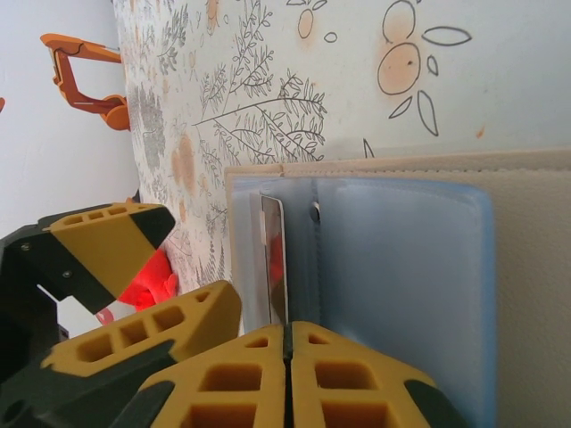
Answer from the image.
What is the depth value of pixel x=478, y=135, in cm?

6.5 centimetres

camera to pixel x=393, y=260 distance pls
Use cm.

8.2 centimetres

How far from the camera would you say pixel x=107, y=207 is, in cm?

21.3 centimetres

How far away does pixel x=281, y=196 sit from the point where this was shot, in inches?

4.8 inches

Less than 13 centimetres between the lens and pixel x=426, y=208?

yep

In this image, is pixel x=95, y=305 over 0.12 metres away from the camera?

yep

